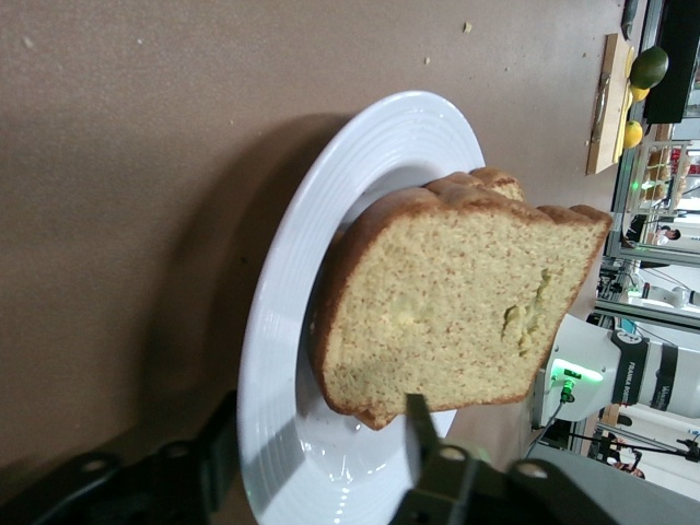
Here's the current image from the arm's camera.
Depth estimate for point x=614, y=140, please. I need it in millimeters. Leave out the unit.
886
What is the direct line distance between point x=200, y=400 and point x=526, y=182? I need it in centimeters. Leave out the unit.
41.8
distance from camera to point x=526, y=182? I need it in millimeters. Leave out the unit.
462
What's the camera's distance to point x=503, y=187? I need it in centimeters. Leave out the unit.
23.6
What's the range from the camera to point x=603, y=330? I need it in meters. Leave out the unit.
0.748
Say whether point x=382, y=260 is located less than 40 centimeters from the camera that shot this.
Yes.
